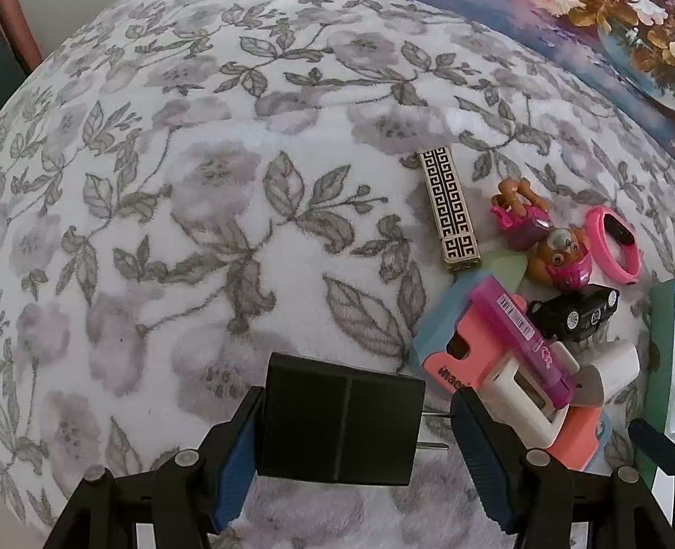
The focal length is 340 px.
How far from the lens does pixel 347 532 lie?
0.451 ft

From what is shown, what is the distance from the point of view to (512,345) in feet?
0.48

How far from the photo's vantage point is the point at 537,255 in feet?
0.59

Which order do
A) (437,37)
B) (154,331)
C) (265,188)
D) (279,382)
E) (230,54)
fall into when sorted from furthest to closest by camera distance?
(437,37) > (230,54) > (265,188) > (154,331) > (279,382)

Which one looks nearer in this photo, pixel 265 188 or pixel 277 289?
pixel 277 289

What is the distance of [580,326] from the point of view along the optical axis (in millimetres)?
152

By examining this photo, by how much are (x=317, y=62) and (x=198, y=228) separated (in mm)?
177

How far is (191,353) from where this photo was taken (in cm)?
16.7

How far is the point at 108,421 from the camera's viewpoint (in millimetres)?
150

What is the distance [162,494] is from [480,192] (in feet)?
0.75

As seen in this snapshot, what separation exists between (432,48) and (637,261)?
268 mm

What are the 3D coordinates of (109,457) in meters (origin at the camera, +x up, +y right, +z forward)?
(-0.104, -0.140, 0.143)

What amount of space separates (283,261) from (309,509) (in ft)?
0.45

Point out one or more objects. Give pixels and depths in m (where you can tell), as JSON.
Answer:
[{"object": "pup toy", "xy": [558, 256], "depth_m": 0.167}, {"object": "black charger", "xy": [340, 419], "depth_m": 0.100}, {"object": "patterned bar", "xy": [450, 213], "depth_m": 0.184}, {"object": "blanket", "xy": [169, 204], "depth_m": 0.196}, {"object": "black car", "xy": [575, 313], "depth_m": 0.148}, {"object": "pink band", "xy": [616, 245]}]

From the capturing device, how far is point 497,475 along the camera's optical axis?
0.07m

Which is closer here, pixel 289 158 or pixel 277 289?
pixel 277 289

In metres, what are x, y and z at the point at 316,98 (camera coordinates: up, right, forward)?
(0.135, -0.018, 0.229)

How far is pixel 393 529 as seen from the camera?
0.14 m
